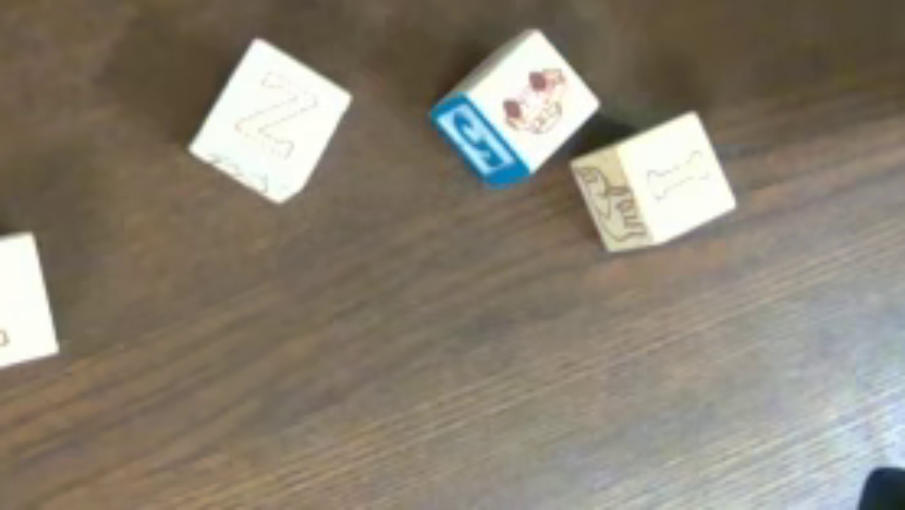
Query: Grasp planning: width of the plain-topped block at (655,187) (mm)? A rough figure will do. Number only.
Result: 38
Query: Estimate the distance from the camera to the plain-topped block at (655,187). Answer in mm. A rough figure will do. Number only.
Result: 301
